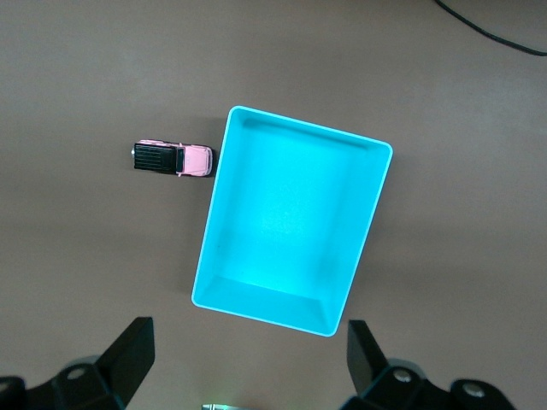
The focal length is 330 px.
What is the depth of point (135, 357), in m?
0.130
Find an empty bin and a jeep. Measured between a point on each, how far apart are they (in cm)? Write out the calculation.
Empty bin: at (312, 128), depth ≈ 49.8 cm
Jeep: at (173, 159), depth ≈ 53.9 cm
Offset across the image ≈ 22.5 cm
Depth offset = 53.9 - 49.8 = 4.1 cm
Straight-line distance = √(offset across the image² + depth offset²) = √(22.5² + 4.1²) = 22.9 cm
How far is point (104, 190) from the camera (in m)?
0.601
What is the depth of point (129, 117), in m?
0.574
